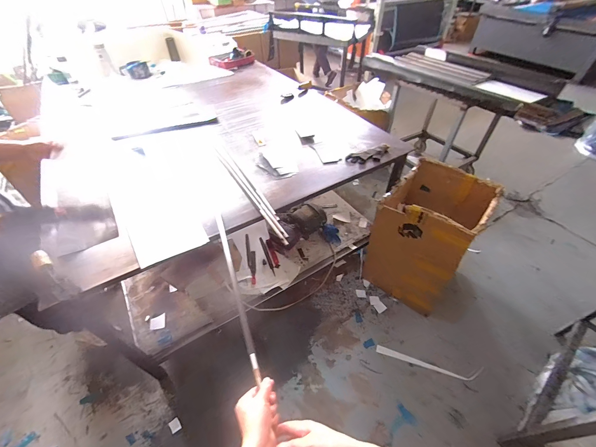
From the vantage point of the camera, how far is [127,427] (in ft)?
3.769

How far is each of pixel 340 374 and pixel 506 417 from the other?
738 millimetres

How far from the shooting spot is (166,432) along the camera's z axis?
1163mm

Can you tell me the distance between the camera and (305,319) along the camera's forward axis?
1476 millimetres

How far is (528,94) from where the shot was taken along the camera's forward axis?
1877mm

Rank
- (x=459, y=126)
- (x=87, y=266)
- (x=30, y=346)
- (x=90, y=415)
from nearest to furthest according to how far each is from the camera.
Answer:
(x=87, y=266) < (x=90, y=415) < (x=30, y=346) < (x=459, y=126)

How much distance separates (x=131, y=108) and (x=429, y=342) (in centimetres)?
237.9

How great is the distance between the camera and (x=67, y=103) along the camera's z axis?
1733 mm

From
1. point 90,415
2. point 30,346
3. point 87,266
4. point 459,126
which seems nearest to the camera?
point 87,266

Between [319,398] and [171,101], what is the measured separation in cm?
216.0

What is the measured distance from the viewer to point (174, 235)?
89.3 centimetres

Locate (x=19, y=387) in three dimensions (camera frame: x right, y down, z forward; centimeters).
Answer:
(-130.0, 76.5, 125.2)

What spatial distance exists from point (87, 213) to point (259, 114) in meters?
0.963

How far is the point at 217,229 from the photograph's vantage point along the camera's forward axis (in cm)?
89.7

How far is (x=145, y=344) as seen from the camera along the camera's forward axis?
1206 millimetres

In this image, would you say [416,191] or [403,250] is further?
[416,191]

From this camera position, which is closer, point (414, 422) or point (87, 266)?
point (87, 266)

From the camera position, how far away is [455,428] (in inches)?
45.99

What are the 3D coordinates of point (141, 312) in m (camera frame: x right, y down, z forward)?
(-0.770, 0.441, 1.324)

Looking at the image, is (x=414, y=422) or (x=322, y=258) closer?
(x=414, y=422)

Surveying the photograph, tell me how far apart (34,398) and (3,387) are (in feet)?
0.585

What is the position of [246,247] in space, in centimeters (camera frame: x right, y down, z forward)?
(-31.4, 14.4, 162.7)

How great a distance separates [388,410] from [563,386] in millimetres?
719
